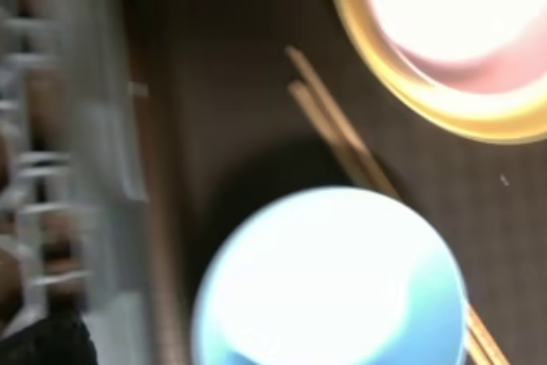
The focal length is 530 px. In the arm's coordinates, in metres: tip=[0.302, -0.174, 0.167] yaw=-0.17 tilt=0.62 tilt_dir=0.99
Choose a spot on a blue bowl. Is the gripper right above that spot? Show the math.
Blue bowl: at (332, 300)
Spot straight below the gripper: (244, 266)
Error right in the picture ≈ 0.050 m
Error up in the picture ≈ -0.022 m
Picture right, in the arm's axes = (cos(yaw), sin(yaw)) = (cos(-0.17), sin(-0.17)) = (0.986, -0.169)
Picture up, in the arm's axes = (-sin(yaw), cos(yaw)) = (0.169, 0.986)
Move = error right · picture right + error up · picture up = 0.050 · (0.986, -0.169) + (-0.022) · (0.169, 0.986) = (0.046, -0.030) m
Goal = tip + move = (0.302, -0.174) + (0.046, -0.030) = (0.348, -0.204) m
Distance to move = √(0.046² + (-0.030)²) = 0.055 m
Lined up (within 0.02 m)? 0.055 ≥ 0.02, so no
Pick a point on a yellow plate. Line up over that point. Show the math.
Yellow plate: at (523, 114)
Spot straight below the gripper: (244, 266)
Error right in the picture ≈ 0.161 m
Error up in the picture ≈ 0.080 m
Picture right, in the arm's axes = (cos(yaw), sin(yaw)) = (cos(-0.17), sin(-0.17)) = (0.986, -0.169)
Picture up, in the arm's axes = (-sin(yaw), cos(yaw)) = (0.169, 0.986)
Move = error right · picture right + error up · picture up = 0.161 · (0.986, -0.169) + 0.080 · (0.169, 0.986) = (0.172, 0.052) m
Goal = tip + move = (0.302, -0.174) + (0.172, 0.052) = (0.474, -0.122) m
Distance to move = √(0.172² + 0.052²) = 0.180 m
Lined up already (within 0.02 m)? 0.180 ≥ 0.02, so no
